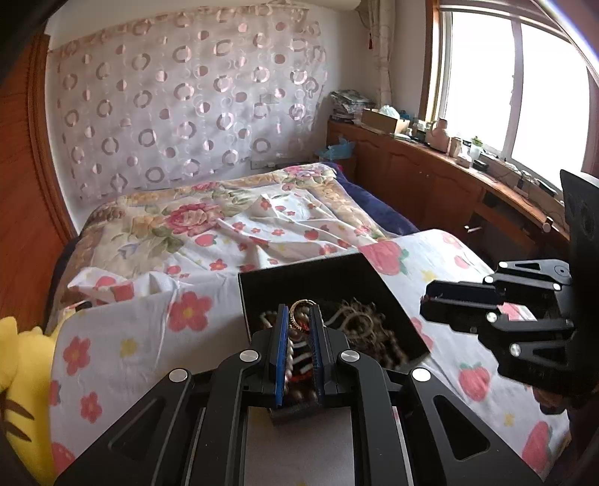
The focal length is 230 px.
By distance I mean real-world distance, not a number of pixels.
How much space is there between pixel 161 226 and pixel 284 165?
142.7cm

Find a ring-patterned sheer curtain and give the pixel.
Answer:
(187, 93)

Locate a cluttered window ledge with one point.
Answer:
(449,149)

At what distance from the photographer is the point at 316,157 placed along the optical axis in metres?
1.843

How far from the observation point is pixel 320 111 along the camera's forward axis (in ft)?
5.914

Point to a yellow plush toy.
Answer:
[14,374]

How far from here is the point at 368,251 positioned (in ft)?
1.069

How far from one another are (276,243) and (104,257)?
0.640m

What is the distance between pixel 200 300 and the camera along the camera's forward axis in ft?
0.802

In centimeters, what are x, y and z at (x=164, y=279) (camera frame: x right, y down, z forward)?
(-33.3, 6.1, 49.7)

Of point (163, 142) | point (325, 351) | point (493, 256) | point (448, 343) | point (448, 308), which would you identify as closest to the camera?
point (325, 351)

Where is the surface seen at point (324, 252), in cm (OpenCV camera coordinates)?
(7.1, -0.4, 64.7)

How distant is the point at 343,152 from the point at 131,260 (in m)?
1.628

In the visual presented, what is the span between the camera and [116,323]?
201 millimetres

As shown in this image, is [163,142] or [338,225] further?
[163,142]

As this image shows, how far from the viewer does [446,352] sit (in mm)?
200

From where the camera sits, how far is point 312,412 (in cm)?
14.3

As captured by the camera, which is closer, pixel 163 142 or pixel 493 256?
pixel 493 256

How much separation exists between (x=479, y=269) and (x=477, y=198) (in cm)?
99.4

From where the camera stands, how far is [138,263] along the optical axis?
2.123 feet

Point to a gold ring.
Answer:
(299, 312)
